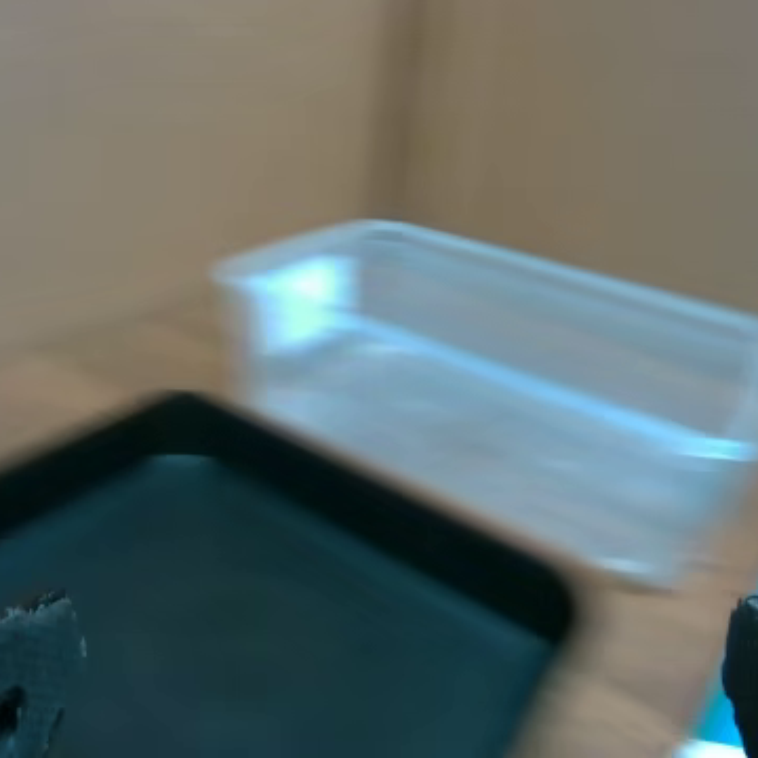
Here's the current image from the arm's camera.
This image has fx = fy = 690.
(1) How far must you still advance to be level with the black tray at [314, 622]? [m] A rough figure will do. Number only.
Solution: 0.16
(2) Left/right offset of the black tray with respect to the end effector? [m] A rough figure will do.
Solution: left: 0.04
